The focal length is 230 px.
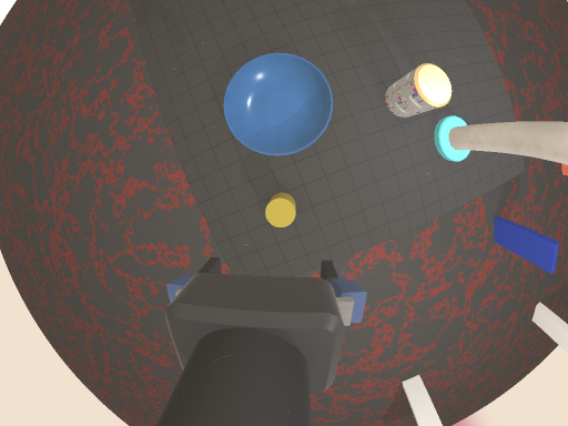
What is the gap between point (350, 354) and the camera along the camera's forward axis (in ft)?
4.60

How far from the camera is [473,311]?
1296 mm

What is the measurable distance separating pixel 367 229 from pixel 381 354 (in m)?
1.52

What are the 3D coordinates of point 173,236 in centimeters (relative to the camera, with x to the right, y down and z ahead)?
(-64.0, 13.8, 124.5)

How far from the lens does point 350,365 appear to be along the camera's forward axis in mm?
1433

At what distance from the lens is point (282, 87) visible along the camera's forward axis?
14.21 inches

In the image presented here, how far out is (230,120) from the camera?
1.139ft

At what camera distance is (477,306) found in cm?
128.6

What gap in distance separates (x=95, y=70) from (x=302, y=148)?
1706mm

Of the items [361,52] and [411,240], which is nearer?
[361,52]

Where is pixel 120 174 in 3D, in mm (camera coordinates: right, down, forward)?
(-1002, -234, 1171)

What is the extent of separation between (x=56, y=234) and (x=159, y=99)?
2.01m

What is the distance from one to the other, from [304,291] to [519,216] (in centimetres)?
201.9

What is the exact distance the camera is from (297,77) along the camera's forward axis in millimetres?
347

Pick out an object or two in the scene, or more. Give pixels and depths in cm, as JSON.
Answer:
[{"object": "cylinder", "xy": [281, 210], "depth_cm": 35.8}, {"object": "bowl", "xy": [277, 104], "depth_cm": 36.9}, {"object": "can", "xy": [419, 91], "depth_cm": 24.6}]

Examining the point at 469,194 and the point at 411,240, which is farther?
the point at 411,240

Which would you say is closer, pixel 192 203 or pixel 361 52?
pixel 361 52

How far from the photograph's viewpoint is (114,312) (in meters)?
1.45
